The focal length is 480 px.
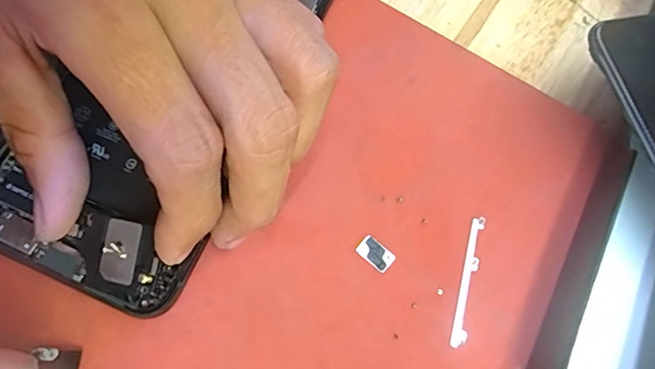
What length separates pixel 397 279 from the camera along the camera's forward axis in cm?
15.9

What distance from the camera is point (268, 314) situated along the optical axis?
153 mm

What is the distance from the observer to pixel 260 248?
159 millimetres

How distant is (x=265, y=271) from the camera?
15.7cm

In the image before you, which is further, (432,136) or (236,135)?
(432,136)

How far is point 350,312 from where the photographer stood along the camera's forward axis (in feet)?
0.507

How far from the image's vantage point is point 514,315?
0.156m

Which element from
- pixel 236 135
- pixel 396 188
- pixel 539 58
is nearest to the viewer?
pixel 236 135

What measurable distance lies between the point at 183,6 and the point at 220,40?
11 mm

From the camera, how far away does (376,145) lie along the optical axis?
0.175 metres

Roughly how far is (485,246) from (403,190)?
0.033 m

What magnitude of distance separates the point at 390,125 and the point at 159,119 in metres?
0.093

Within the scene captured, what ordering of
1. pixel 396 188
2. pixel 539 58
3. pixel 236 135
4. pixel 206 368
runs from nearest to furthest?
pixel 236 135
pixel 206 368
pixel 396 188
pixel 539 58

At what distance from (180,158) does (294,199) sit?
0.197ft

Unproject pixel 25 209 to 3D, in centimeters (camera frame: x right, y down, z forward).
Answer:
(-9.9, 0.8, 15.6)

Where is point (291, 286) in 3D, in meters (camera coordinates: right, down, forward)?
(-0.012, 0.033, 0.156)

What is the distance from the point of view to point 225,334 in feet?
0.495

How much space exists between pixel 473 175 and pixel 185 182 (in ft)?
0.336

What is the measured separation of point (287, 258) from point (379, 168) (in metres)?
0.045

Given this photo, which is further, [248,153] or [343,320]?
[343,320]

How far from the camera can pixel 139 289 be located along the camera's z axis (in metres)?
0.145

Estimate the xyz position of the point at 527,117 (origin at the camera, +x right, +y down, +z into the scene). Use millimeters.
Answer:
(74, -25, 181)
